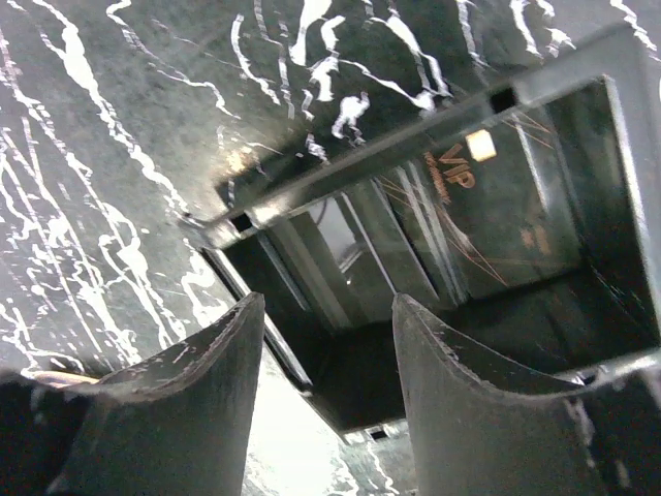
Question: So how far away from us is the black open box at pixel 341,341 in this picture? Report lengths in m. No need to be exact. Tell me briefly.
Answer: Maybe 0.24 m.

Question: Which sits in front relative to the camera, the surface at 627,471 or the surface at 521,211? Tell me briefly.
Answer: The surface at 627,471, by the look of it.

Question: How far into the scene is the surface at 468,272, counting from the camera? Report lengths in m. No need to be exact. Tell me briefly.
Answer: About 0.22 m from the camera.

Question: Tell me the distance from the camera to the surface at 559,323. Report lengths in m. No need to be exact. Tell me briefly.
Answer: Close to 0.17 m.

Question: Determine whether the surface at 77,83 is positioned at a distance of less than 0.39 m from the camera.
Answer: yes

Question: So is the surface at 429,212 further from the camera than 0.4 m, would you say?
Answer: no

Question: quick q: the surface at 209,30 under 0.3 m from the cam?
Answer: yes

